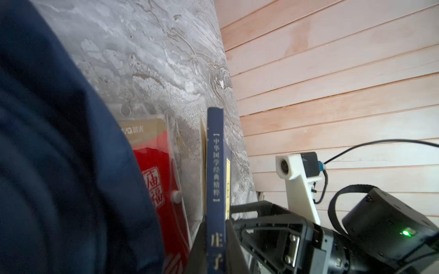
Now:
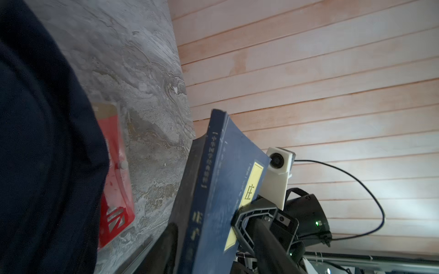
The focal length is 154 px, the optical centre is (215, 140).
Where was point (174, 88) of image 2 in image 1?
[220, 81]
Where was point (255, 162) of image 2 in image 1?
moved
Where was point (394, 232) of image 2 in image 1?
out of view
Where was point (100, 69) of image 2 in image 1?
[141, 71]
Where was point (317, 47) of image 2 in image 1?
out of view
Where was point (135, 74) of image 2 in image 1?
[181, 72]
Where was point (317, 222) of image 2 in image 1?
moved
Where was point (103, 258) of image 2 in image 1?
out of view
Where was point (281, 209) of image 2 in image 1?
moved
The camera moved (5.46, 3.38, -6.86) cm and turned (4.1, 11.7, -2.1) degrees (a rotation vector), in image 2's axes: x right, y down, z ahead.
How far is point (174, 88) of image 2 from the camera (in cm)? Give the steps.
Same point in image 1: (220, 81)
Lens distortion: small
Corrected for the turn = (220, 81) rotated by (-4.1, -11.7, 2.1) degrees = (191, 92)
Shift in x = 191 − 174 = 17 px
Pixels from centre = 191 − 215 = -24 px
Depth = (focal length × move right − pixels from centre × move ahead) / shift = (154 × 5.46 − (-24) × (-6.86)) / 17 = (840.84 − 164.64) / 17 = 676.2 / 17 = 39.8 cm
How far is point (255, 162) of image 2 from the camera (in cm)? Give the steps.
Same point in image 1: it moved, so can't triangulate
Estimated depth ≈ 14.1 cm
